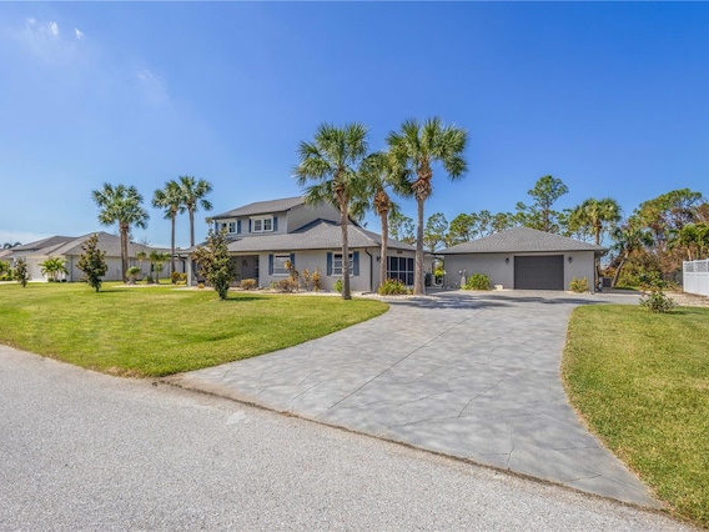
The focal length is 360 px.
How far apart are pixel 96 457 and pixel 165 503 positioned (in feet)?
3.94

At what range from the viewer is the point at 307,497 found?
8.62ft

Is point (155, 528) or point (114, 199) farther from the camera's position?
point (114, 199)

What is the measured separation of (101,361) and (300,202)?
2171 cm

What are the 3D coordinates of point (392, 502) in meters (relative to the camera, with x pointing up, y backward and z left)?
(-1.70, -2.59, -0.27)

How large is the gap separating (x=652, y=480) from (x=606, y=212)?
3552 centimetres

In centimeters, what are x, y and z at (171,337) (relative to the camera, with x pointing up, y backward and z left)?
(-178, -880, 455)

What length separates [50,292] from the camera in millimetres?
21825

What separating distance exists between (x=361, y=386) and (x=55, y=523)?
11.8 feet

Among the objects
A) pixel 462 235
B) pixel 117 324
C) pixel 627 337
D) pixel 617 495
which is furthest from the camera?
pixel 462 235

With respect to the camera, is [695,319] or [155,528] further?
[695,319]

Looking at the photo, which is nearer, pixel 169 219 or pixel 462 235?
pixel 169 219

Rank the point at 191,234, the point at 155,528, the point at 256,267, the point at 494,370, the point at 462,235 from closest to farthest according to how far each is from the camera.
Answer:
the point at 155,528
the point at 494,370
the point at 256,267
the point at 191,234
the point at 462,235

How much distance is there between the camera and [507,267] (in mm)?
24904

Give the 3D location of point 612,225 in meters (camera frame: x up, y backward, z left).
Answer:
(3.74, -33.66, -23.62)

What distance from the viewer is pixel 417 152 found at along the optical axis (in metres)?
18.0

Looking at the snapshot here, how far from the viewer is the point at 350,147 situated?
16.3m

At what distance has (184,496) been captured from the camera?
2.63 m

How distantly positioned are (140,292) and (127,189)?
722 inches

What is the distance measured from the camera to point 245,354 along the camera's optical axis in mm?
7163

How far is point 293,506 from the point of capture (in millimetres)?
2521

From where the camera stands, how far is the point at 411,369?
6.12 m

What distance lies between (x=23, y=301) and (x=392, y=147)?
20.1 metres
